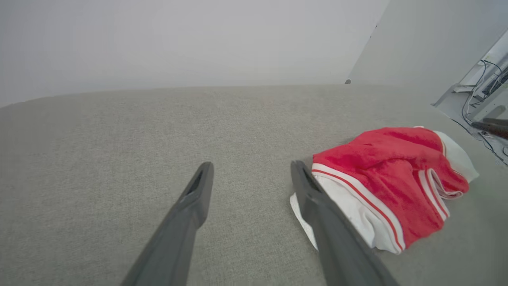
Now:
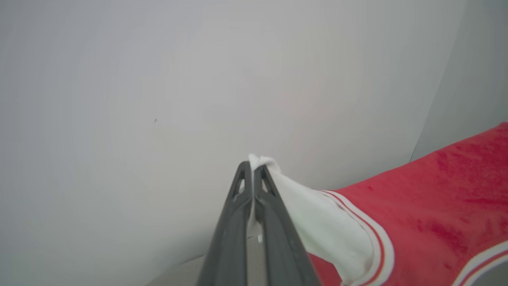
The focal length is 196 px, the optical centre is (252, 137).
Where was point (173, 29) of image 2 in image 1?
out of view
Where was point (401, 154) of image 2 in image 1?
[342, 43]
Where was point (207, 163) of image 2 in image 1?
out of view
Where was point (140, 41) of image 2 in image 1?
out of view
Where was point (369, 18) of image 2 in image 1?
out of view
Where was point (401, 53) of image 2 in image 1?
out of view
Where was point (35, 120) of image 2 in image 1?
out of view
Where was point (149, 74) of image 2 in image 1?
out of view
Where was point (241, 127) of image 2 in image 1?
out of view
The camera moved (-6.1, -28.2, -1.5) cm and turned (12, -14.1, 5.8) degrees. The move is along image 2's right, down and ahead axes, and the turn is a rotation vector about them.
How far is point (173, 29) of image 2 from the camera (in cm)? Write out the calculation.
Match in image 1: out of view, so can't triangulate
Depth ~ 30.0 cm
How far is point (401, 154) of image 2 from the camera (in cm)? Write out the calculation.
Match in image 1: (342, 43)
Lens distortion: small
Corrected for the turn = (342, 43) rotated by (-12, 14.1, -5.8) degrees = (389, 68)
Parallax in y = 68 - 154 = -86 px
Pixels from centre = 68 - 137 = -69 px
Depth = (focal length * move down - pixels from centre * move ahead) / parallax = (196 * (-28.2) - (-69) * (-1.5)) / (-86) = (-5527.2 - 103.5) / (-86) = -5630.7 / (-86) = 65.5 cm
